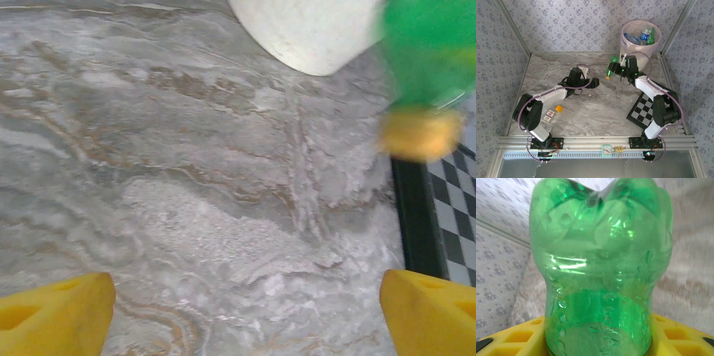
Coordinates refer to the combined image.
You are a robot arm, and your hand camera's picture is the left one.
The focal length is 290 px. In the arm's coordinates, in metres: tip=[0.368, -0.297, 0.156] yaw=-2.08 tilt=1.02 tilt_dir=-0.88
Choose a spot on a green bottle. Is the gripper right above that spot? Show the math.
Green bottle: at (431, 44)
Going straight down, the gripper lands at: (144, 308)
Offset right in the picture ≈ 0.056 m
Offset up in the picture ≈ 0.091 m
Picture right, in the arm's axes = (cos(yaw), sin(yaw)) = (cos(-2.08), sin(-2.08)) = (-0.487, -0.873)
Picture up, in the arm's axes = (-sin(yaw), cos(yaw)) = (0.873, -0.487)
Move = offset right × picture right + offset up × picture up = 0.056 × (-0.487, -0.873) + 0.091 × (0.873, -0.487) = (0.052, -0.093) m
Goal = tip + move = (0.368, -0.297) + (0.052, -0.093) = (0.420, -0.390) m
Length of the move = √(0.052² + (-0.093)²) = 0.107 m
Lined up (within 0.02 m)? 0.107 ≥ 0.02, so no
